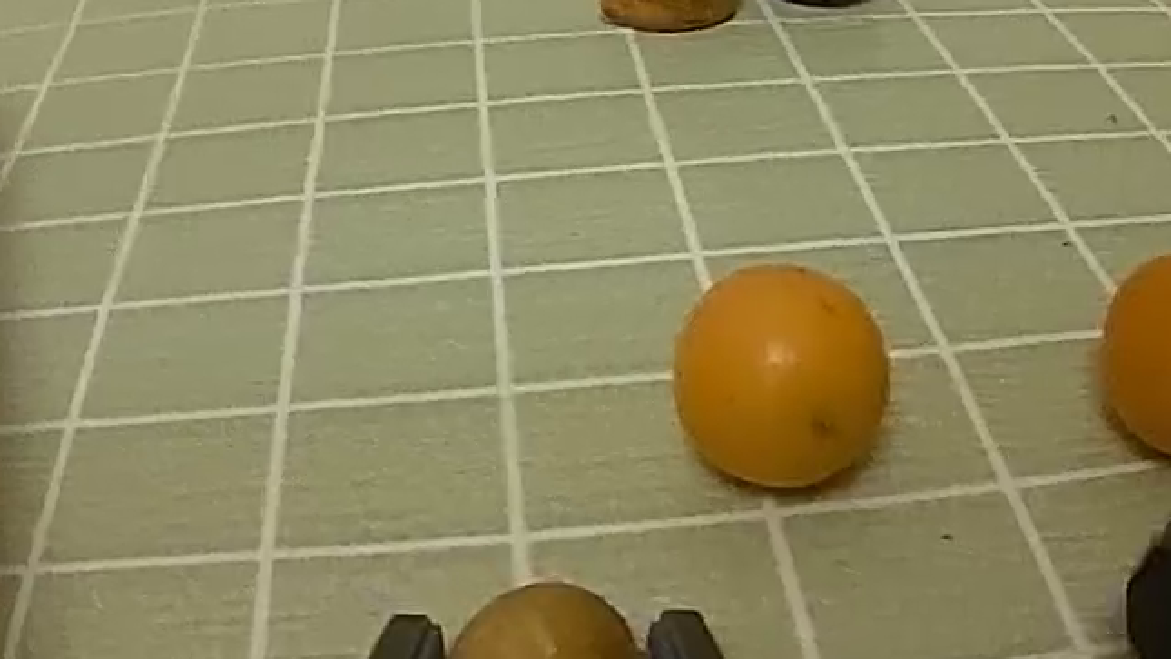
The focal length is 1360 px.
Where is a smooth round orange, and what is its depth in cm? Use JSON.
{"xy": [779, 360], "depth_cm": 18.8}
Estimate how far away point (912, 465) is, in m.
0.205
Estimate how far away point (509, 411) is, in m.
0.221
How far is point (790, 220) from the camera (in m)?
0.263
